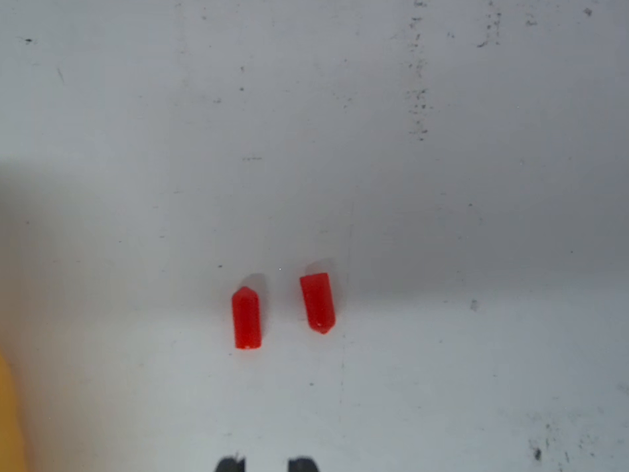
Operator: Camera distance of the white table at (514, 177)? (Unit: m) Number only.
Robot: 0.229
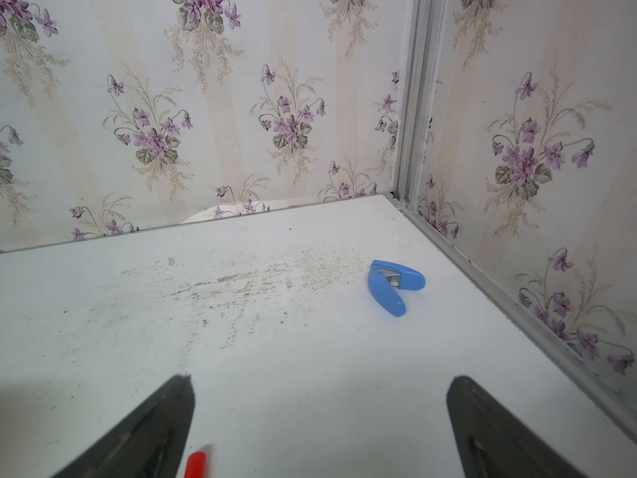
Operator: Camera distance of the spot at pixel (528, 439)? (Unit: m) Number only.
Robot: 0.066
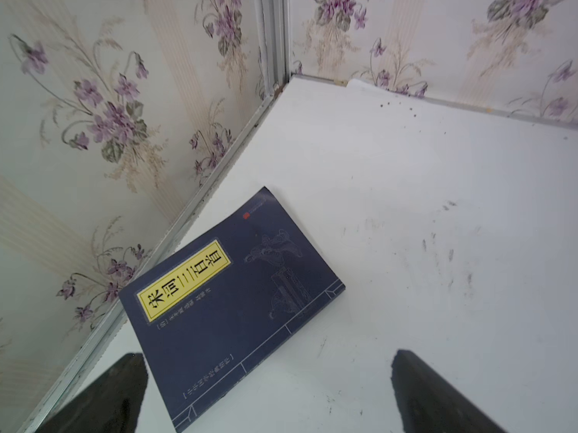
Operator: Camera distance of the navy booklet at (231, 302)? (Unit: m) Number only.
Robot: 0.244
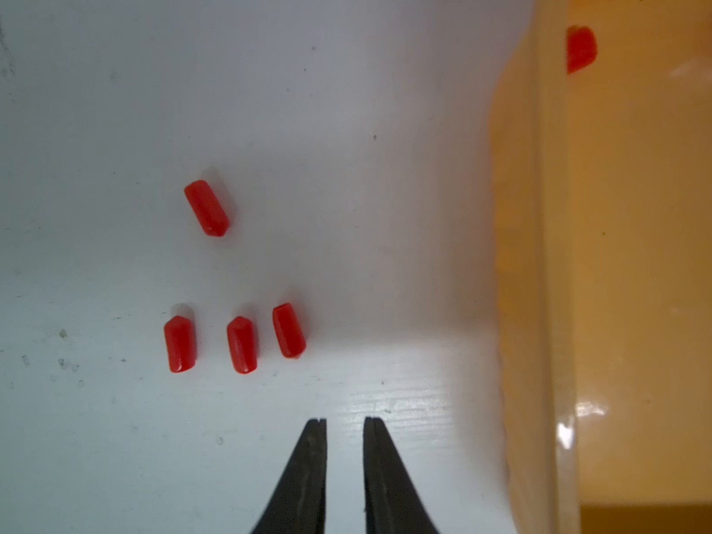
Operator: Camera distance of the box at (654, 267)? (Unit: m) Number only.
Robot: 0.126
